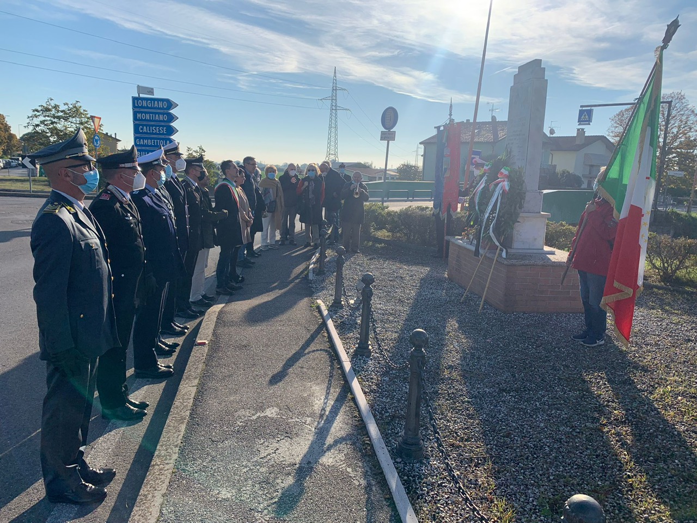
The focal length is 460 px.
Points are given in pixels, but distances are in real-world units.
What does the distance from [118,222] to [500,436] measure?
3.77m

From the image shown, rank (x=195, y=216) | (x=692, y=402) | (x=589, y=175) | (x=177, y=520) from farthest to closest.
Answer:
(x=589, y=175)
(x=195, y=216)
(x=692, y=402)
(x=177, y=520)

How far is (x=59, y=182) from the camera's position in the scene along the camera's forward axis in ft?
9.90

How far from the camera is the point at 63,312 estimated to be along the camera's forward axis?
286 centimetres

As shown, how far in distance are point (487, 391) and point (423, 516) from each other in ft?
6.69

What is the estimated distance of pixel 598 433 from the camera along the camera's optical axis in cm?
407

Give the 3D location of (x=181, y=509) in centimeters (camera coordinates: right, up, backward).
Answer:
(-110, -162, -304)

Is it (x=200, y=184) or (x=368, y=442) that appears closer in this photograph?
(x=368, y=442)

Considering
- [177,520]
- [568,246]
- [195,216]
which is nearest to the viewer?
[177,520]

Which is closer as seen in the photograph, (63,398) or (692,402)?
(63,398)

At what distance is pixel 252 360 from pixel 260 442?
67.6 inches

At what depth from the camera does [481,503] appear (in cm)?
318

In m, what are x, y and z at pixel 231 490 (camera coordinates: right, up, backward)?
(-0.82, -1.59, -3.23)

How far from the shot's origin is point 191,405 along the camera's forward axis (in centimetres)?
436

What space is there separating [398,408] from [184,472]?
6.56 ft

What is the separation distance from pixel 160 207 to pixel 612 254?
5257 mm

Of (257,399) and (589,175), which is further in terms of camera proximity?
(589,175)

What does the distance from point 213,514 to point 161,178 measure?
3.71 m

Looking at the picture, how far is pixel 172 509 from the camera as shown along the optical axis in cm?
304

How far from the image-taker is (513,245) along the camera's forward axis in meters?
8.01

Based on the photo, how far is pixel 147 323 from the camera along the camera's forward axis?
491 cm

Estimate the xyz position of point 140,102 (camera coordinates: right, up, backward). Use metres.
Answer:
(-4.15, 3.17, -9.28)

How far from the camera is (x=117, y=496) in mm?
3238
